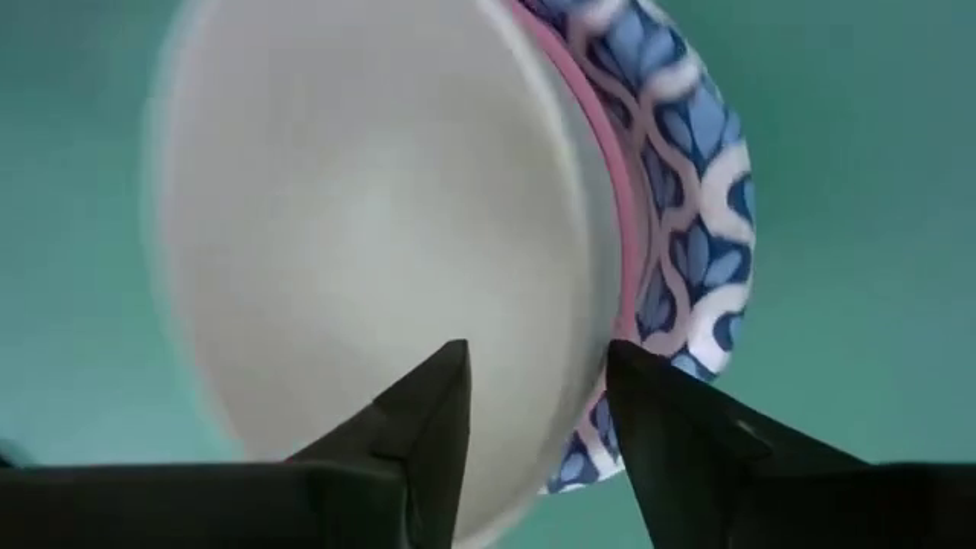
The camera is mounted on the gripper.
The plain cream-white bowl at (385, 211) is on the left or the right of the end effector?
Left
I'd like the distance from the camera to the plain cream-white bowl.
165 millimetres
On the wrist camera, does the arm need to shift up or down to be pointed dead at the plain cream-white bowl?
Up
